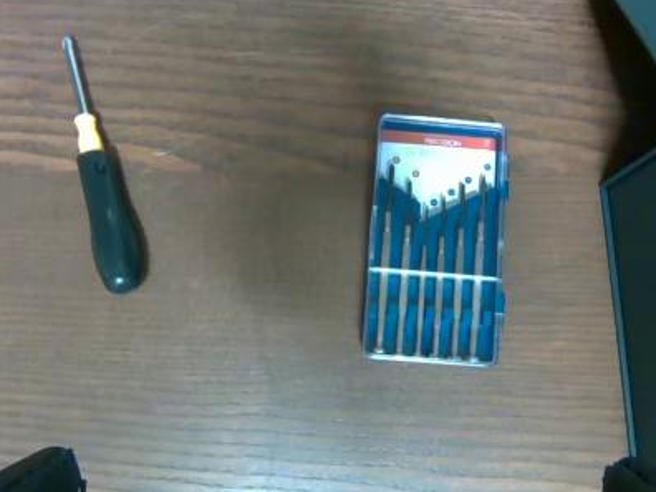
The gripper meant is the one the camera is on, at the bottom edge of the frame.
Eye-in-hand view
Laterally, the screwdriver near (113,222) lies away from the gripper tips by 12.0 centimeters left.
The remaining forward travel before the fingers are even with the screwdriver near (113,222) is 19.1 centimeters.
